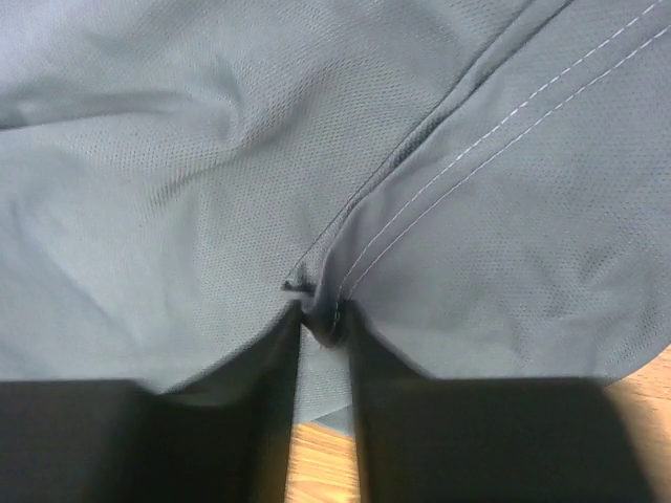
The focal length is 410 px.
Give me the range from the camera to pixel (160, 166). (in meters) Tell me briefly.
Maybe 0.155 metres.
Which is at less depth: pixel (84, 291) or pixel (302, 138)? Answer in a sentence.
Pixel (302, 138) is closest.
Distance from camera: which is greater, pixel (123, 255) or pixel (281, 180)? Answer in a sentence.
Pixel (123, 255) is further away.
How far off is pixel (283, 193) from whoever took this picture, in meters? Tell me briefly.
Roughly 0.153 metres from the viewpoint.
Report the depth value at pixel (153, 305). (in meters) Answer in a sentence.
I'd say 0.197 metres.
